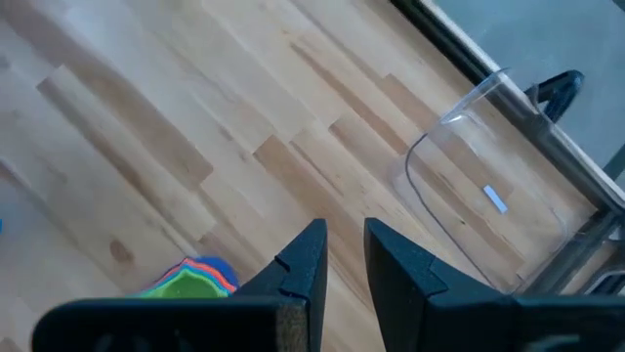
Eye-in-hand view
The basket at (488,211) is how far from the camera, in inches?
16.3 in
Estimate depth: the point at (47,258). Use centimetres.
38.0 cm
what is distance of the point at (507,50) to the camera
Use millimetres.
1336 mm
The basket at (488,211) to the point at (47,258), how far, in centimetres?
55.9 cm
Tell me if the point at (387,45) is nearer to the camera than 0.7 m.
Yes
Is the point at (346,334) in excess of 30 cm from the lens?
Yes
